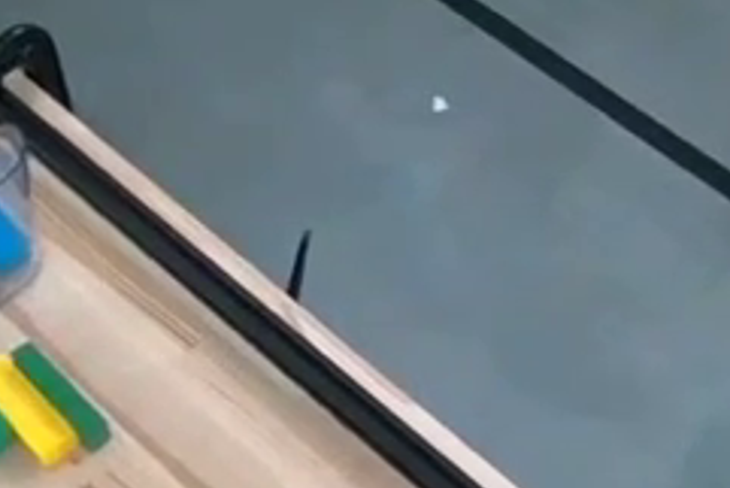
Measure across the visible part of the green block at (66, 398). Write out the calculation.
Actual size ≈ 7.8 cm
Edge pixels: (23, 347), (103, 443)
Apparent size = sqrt((103 - 23)^2 + (443 - 347)^2) = 125 px
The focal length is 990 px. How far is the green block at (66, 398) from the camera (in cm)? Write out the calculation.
Depth = focal length * actual size / apparent size = 990 * 7.8 / 125 = 61.8 cm
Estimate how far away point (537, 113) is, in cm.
211.1
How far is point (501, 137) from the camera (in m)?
2.053
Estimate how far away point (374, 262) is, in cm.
183.0
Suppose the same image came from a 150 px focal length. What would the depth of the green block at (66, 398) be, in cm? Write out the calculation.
Depth = focal length * actual size / apparent size = 150 * 7.8 / 125 = 9.4 cm
